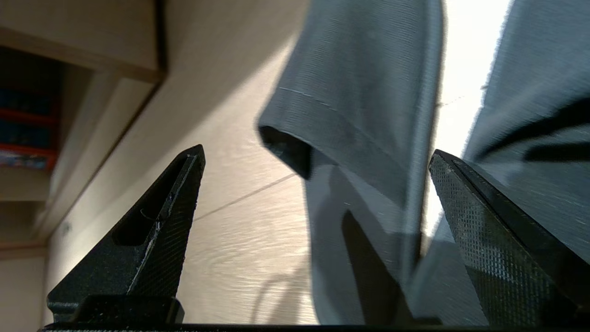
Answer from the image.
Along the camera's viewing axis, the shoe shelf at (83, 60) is 0.410 m out.
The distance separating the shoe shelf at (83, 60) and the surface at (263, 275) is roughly 0.389 m.
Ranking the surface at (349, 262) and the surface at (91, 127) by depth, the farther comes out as the surface at (91, 127).
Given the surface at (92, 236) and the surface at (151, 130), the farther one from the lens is the surface at (92, 236).
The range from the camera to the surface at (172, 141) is 0.464 m.
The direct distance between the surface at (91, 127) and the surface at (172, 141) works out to 0.305 m.
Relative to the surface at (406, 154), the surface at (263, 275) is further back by 0.103 m.
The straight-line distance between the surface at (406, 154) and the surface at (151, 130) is 0.509 m.
